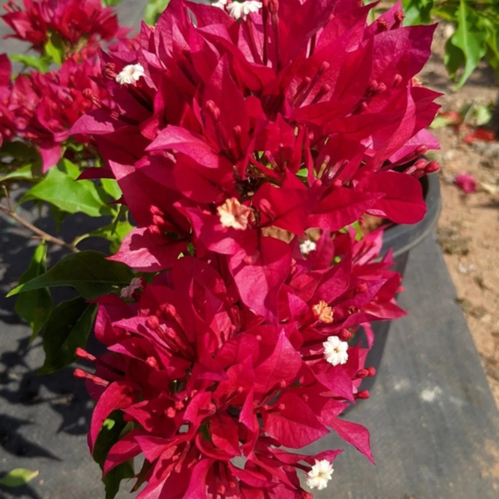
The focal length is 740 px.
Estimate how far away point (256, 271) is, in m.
0.354
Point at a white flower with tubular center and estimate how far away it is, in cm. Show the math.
Location: (234, 214)
Edges: (221, 205), (247, 224)
Size in the image = sqrt((247 - 221)**2 + (224 - 205)**2) = 32 px
Physical size ~ 1.5 cm
Depth = focal length * physical size / size in the image = 740 * 1.5 / 32 = 34.7 cm
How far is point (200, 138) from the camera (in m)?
0.352
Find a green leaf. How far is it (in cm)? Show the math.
Location: (82, 275)
Edges: (7, 295), (130, 270)
Size in the image = sqrt((130 - 7)**2 + (295 - 270)**2) = 126 px
Physical size ~ 8.2 cm
Depth = focal length * physical size / size in the image = 740 * 8.2 / 126 = 48.2 cm
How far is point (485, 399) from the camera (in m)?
0.806
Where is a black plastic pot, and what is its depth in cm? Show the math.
Location: (401, 258)
Edges: (362, 387), (433, 173)
Size in the image = sqrt((433 - 362)**2 + (387 - 173)**2) = 225 px
Physical size ~ 20.7 cm
Depth = focal length * physical size / size in the image = 740 * 20.7 / 225 = 68.1 cm
